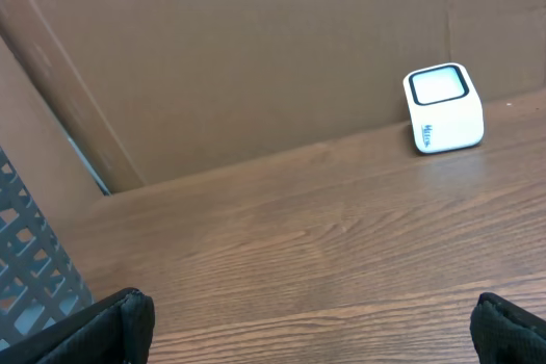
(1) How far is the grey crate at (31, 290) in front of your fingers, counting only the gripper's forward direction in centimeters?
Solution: 12.8
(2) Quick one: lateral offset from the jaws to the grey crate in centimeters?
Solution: left: 21.6
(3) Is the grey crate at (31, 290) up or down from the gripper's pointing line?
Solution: down
